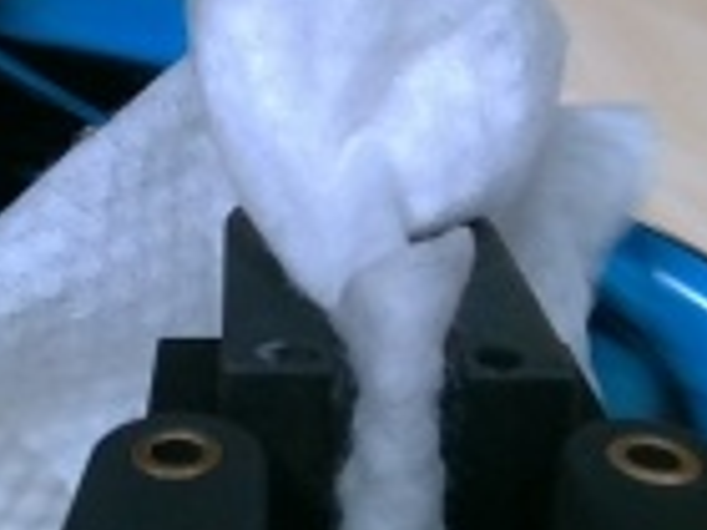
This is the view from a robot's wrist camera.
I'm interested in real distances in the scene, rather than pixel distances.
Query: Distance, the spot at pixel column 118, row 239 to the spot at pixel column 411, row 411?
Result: 3.1 centimetres
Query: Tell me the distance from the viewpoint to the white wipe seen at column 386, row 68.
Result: 9.4 centimetres
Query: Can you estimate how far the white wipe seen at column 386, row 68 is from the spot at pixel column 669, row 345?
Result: 3.8 centimetres
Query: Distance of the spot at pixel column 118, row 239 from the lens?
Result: 9.5 centimetres
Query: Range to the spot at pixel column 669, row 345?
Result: 10.7 centimetres
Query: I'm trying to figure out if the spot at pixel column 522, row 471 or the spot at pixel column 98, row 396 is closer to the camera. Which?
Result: the spot at pixel column 522, row 471
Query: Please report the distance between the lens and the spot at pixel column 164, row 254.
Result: 9.7 centimetres
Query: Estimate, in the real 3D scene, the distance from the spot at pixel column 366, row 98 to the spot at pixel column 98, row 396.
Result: 3.6 centimetres
